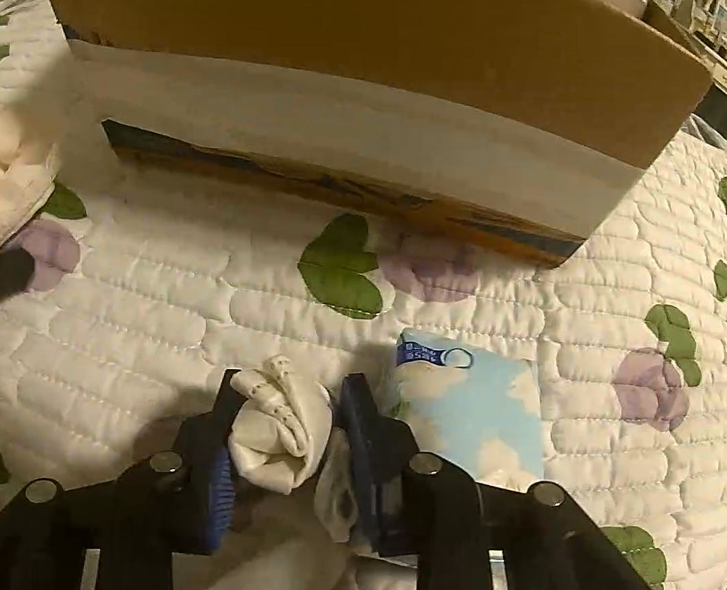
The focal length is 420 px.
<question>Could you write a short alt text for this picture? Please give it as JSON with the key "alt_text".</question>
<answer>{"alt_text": "A black gripper around a bunched white cloth, with a light blue packet and a cardboard box nearby"}</answer>
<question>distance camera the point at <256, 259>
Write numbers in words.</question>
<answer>Sixteen centimetres.</answer>
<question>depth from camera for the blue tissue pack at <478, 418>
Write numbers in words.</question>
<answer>Twelve centimetres.</answer>
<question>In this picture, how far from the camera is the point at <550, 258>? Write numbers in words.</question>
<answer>Seventeen centimetres.</answer>
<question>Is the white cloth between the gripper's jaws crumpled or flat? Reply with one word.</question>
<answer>Crumpled</answer>
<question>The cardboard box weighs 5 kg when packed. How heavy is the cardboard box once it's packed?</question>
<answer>5 kg</answer>
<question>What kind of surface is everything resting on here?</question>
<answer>A quilted, flower-patterned bedcover</answer>
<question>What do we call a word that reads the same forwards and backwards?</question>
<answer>A word that reads the same in both directions is called a palindrome.</answer>
